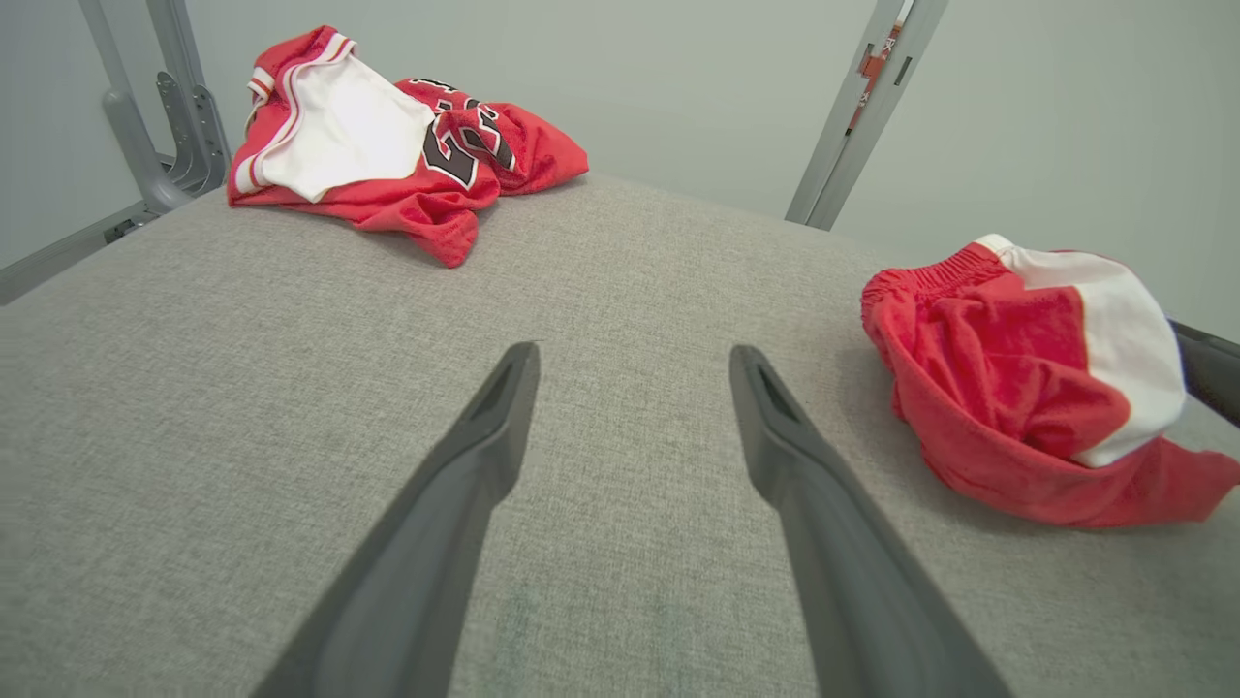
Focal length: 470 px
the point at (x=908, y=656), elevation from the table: 117 millimetres
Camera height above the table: 171 millimetres
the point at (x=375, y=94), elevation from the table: 31 millimetres
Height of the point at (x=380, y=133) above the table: 21 millimetres
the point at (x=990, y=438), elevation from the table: 47 millimetres
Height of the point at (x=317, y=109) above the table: 31 millimetres
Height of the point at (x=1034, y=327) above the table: 67 millimetres
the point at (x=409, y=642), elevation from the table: 103 millimetres
